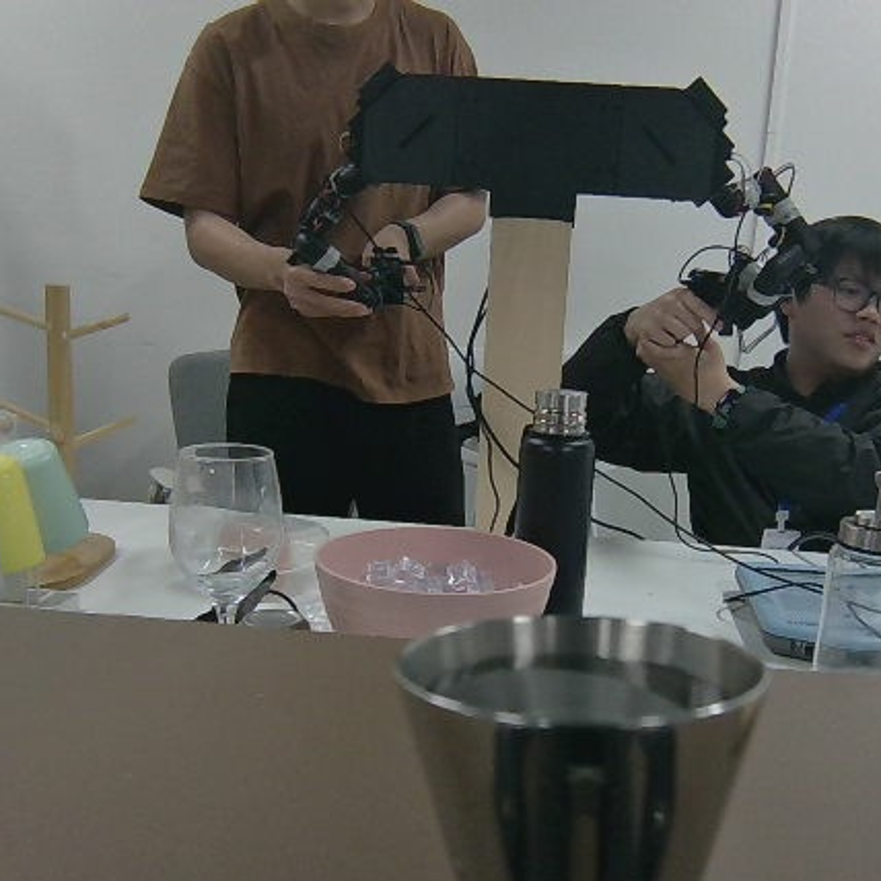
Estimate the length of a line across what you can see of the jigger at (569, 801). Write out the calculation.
Physical size ≈ 6.7 cm
Edges: (433, 801), (727, 801)
Size in pixels = 727 - 433 = 294 px
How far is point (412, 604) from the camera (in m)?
0.687
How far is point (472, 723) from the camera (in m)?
0.201
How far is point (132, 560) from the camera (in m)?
1.051
